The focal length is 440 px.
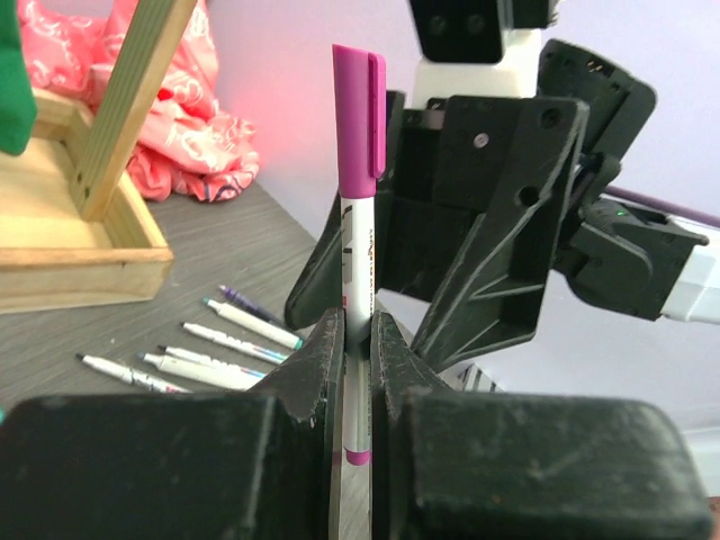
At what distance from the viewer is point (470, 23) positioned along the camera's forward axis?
181 millimetres

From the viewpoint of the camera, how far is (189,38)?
515mm

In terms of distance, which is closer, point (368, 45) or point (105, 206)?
point (105, 206)

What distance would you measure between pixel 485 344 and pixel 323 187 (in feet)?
1.881

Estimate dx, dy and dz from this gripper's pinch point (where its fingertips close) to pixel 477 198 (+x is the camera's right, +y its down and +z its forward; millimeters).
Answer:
(54, -49, 47)

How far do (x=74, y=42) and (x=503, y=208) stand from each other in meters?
0.551

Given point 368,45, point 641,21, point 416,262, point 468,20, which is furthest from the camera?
point 368,45

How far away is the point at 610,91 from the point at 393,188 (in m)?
0.130

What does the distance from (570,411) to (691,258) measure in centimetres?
27.3

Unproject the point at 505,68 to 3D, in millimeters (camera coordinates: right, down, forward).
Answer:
(63, -88, 190)

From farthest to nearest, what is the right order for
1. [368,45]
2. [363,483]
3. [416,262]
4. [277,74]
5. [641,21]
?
1. [277,74]
2. [368,45]
3. [641,21]
4. [363,483]
5. [416,262]

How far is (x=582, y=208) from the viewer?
249 millimetres

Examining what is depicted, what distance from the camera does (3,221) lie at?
353 mm

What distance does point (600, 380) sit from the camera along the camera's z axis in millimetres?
641

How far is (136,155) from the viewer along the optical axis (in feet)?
1.483

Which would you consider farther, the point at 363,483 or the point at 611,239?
the point at 363,483

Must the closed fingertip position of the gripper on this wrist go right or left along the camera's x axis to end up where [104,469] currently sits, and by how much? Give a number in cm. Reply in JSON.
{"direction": "left", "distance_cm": 1.6}

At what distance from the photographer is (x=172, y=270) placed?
1.444ft

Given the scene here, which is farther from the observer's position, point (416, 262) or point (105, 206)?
point (105, 206)

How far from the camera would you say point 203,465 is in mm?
32

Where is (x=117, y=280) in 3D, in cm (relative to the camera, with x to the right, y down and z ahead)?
(-19.4, 0.7, 35.0)

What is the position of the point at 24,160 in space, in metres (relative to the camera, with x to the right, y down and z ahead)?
(-0.319, -0.105, 0.413)

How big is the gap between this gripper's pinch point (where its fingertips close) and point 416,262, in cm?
8.1

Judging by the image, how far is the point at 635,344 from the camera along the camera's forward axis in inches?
23.99

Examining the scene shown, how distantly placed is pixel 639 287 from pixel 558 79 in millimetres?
124

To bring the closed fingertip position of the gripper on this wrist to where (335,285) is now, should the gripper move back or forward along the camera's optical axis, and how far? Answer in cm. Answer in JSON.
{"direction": "forward", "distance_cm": 3.8}

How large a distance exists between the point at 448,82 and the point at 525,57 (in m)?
0.035
